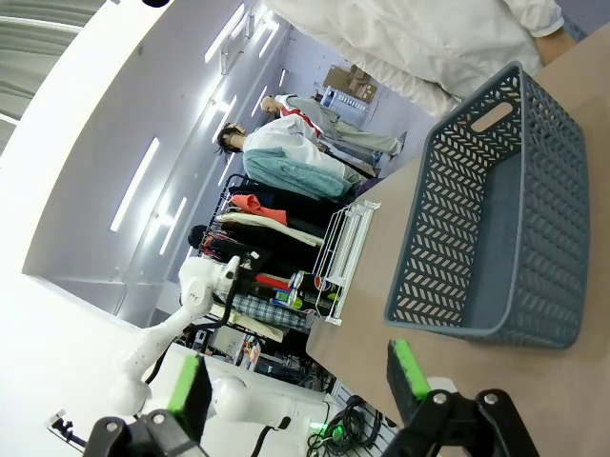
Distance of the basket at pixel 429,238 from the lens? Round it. around 48 cm
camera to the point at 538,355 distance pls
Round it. around 31 cm
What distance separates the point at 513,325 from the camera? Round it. around 25 cm
